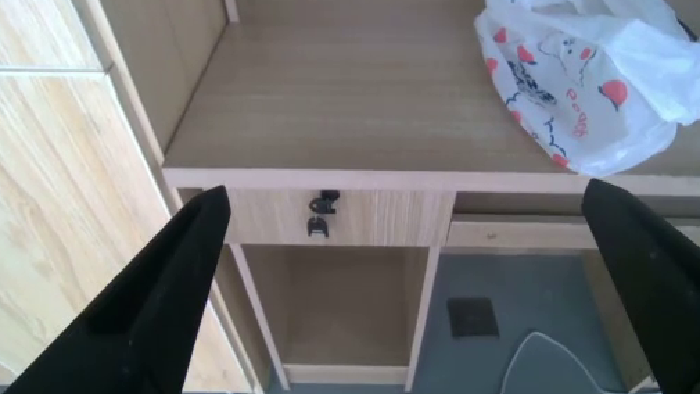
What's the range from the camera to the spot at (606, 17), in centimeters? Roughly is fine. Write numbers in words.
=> Forty centimetres
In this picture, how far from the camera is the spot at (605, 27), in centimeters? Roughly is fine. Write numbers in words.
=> Forty centimetres
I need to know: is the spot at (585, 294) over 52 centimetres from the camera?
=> Yes
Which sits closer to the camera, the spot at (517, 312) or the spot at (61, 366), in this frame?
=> The spot at (61, 366)
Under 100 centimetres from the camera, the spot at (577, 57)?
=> Yes
